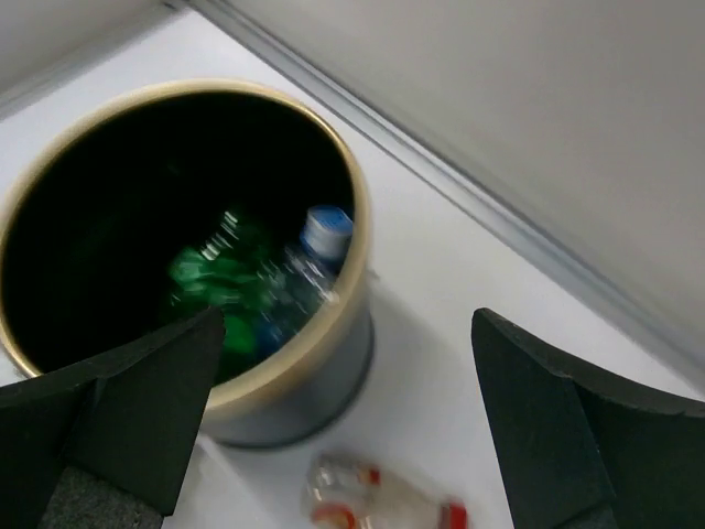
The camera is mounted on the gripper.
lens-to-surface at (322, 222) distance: 12 in.
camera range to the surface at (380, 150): 24 in.
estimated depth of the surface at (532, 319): 20 in.
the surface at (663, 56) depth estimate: 12 in.
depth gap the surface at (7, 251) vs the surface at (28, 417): 7 in.
